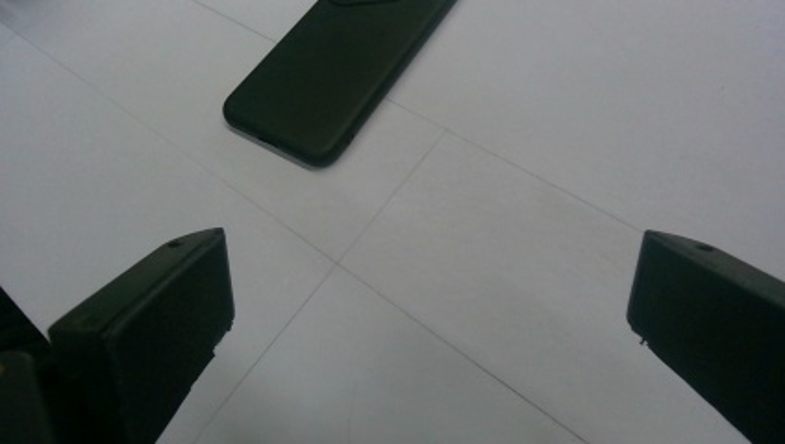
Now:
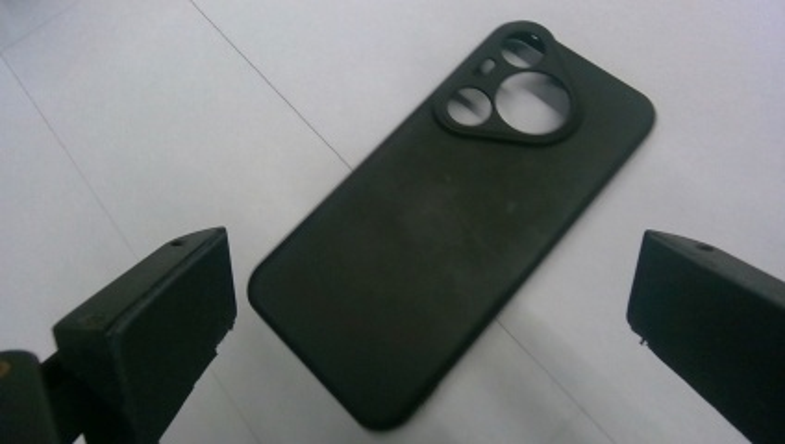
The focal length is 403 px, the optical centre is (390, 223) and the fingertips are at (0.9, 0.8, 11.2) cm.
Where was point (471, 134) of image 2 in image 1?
[351, 3]
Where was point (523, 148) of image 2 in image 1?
[382, 4]
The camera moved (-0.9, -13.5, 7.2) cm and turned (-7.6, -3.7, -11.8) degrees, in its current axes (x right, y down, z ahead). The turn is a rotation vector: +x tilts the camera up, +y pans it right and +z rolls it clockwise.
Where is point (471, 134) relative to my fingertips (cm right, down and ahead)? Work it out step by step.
Match in image 1: (351, 3)
Lens distortion: small
Corrected for the turn = (351, 3) rotated by (7.6, 3.7, 11.8) degrees = (430, -73)
Disparity in y = -73 - 134 = -207 px
Pixels from centre = -73 - 223 = -296 px
Depth = (focal length × move down - pixels from centre × move ahead) / disparity = (403 × (-13.5) - (-296) × 7.2) / (-207) = (-5440.5 - (-2131.2)) / (-207) = -3309.3 / (-207) = 16.0 cm
Right of the camera = (x - centre x) × depth / focal length = (471 - 390) × 16.0 / 403 = 3.2 cm
Down from the camera = (y - centre y) × depth / focal length = (134 - 223) × 16.0 / 403 = -3.5 cm
From the fingertips = (right, down, depth) - fingertips = (3.2, -3.5, 16.0) - (0.9, 0.8, 11.2) = (2.3, -4.3, 4.8) cm
Between the fingers? no
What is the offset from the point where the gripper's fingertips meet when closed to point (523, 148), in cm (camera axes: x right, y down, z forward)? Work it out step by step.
Match in image 1: (382, 4)
Lens distortion: small
Corrected for the turn = (382, 4) rotated by (7.6, 3.7, 11.8) degrees = (463, -66)
Disparity in y = -66 - 148 = -214 px
Pixels from centre = -66 - 223 = -289 px
Depth = (focal length × move down - pixels from centre × move ahead) / disparity = (403 × (-13.5) - (-289) × 7.2) / (-214) = (-5440.5 - (-2080.8)) / (-214) = -3359.7 / (-214) = 15.7 cm
Right of the camera = (x - centre x) × depth / focal length = (523 - 390) × 15.7 / 403 = 5.2 cm
Down from the camera = (y - centre y) × depth / focal length = (148 - 223) × 15.7 / 403 = -2.9 cm
From the fingertips = (right, down, depth) - fingertips = (5.2, -2.9, 15.7) - (0.9, 0.8, 11.2) = (4.3, -3.7, 4.5) cm
Between the fingers? no
